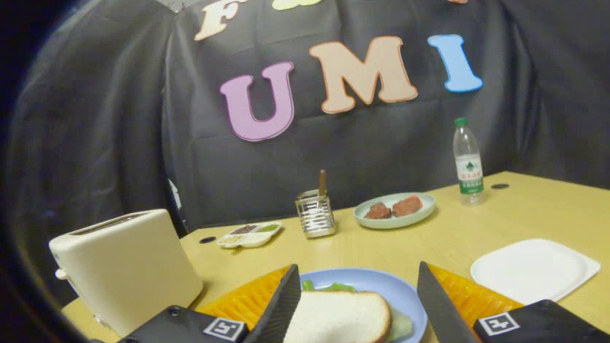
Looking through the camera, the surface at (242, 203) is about 93.7 cm away.
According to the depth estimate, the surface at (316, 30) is 84.1 cm from the camera.
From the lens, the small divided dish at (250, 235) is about 60.5 cm away.
